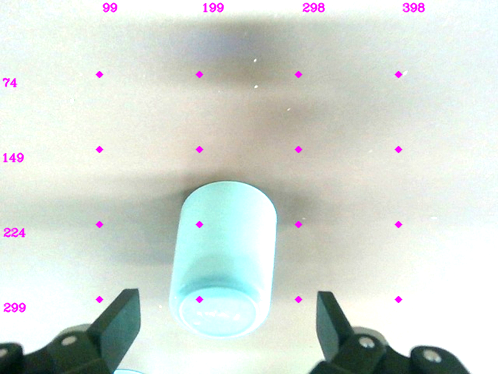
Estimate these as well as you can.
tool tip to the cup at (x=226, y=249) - 3 centimeters.
